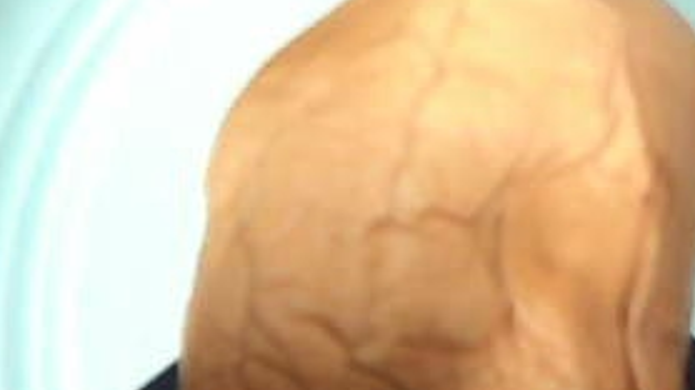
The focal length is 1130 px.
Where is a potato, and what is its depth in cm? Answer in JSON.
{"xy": [436, 356], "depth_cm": 8.9}
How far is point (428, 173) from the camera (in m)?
0.093
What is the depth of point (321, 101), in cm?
9.8
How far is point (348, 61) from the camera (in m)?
0.100
